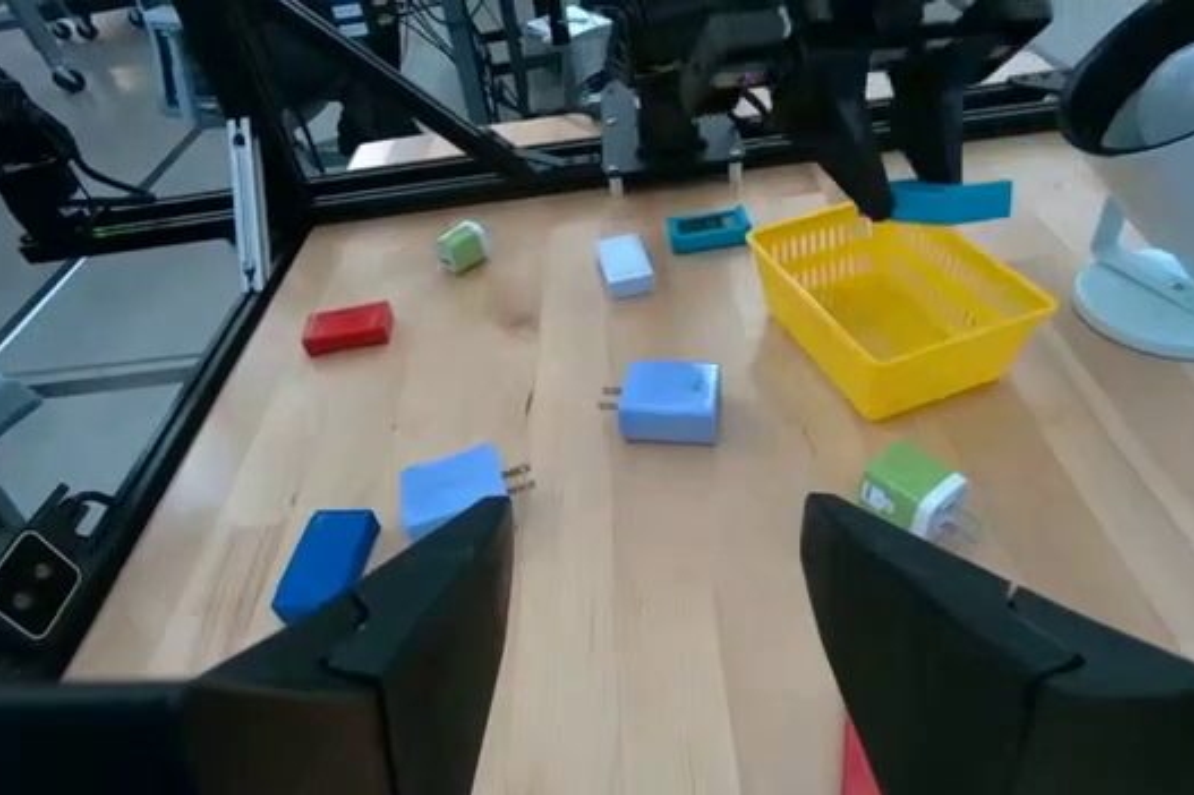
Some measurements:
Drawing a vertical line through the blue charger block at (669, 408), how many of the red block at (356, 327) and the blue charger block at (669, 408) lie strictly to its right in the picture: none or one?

none

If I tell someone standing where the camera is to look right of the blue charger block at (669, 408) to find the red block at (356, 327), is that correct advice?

no

